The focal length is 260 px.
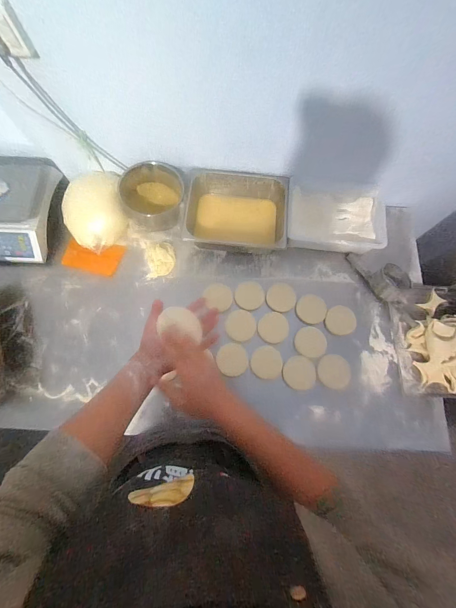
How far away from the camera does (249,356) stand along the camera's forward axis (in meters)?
0.788

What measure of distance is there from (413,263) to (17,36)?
1214mm

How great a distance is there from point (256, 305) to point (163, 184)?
20.93 inches

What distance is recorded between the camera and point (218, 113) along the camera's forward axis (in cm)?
76.8

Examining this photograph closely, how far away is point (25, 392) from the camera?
0.754 meters

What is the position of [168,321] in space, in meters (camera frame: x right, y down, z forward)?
(-0.115, 0.033, 0.500)

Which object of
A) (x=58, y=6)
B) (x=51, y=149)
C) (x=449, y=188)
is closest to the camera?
(x=58, y=6)

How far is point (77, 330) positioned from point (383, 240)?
1002mm

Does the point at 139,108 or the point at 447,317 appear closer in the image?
the point at 139,108

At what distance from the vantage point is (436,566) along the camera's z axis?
595 millimetres

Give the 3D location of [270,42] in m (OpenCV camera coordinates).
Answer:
(0.109, -0.666, 0.666)

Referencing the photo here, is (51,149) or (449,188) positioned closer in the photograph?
(51,149)

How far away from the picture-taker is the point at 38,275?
33.27 inches

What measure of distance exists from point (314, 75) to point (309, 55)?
0.145ft

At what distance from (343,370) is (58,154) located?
116.3 cm

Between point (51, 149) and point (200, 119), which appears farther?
point (51, 149)

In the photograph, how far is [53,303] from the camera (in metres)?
0.827

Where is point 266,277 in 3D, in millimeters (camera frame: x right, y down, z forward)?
(128, -88, 863)

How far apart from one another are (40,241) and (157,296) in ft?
1.335

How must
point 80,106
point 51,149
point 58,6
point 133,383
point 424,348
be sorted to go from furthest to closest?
point 51,149 → point 424,348 → point 80,106 → point 58,6 → point 133,383

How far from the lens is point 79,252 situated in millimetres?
853

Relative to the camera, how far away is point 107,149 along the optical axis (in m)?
0.827

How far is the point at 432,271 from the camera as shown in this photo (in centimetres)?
112.8
